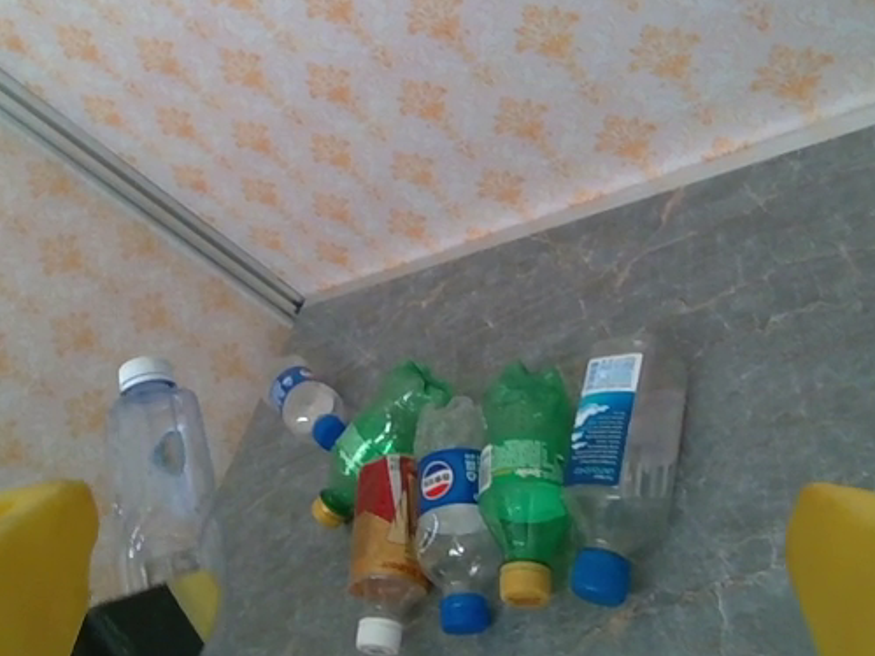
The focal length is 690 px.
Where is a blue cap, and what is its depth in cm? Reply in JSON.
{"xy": [600, 574], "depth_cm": 37.2}
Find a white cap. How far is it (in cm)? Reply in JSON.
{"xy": [377, 632], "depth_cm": 45.4}
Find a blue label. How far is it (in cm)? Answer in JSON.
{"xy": [448, 472], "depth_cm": 47.5}
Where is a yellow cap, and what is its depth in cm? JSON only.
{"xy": [526, 579], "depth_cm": 39.9}
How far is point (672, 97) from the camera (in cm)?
56.3
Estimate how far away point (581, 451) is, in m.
0.410
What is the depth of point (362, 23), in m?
0.595
